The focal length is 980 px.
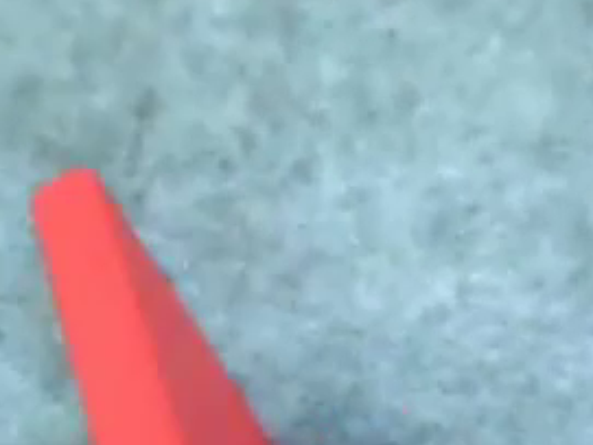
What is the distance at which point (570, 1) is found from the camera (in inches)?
4.34

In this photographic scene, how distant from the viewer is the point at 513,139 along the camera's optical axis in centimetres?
11.2

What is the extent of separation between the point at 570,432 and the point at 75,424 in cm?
5.9

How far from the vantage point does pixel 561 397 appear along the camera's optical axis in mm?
117

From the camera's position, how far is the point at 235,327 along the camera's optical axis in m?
0.115

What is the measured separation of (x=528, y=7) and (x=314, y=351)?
0.045 meters

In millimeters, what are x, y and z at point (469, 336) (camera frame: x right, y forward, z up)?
(20, 116, -13)

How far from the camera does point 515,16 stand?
0.362 feet

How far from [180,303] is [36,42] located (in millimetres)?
33

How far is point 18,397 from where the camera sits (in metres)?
0.116

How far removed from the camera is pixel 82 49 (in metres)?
0.110

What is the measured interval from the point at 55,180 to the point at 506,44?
2.03 inches

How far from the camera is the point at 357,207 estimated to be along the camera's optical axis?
4.46 inches

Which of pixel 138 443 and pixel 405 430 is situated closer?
pixel 138 443

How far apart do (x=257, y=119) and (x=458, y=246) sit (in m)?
0.027

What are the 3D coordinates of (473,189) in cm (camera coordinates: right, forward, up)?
(2.0, 11.3, 0.4)

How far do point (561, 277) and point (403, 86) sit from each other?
0.093 feet

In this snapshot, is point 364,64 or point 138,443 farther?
point 364,64

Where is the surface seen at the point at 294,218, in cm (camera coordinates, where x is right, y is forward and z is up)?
(0.0, 11.3, 0.0)

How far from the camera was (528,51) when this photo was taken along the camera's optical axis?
0.111 metres
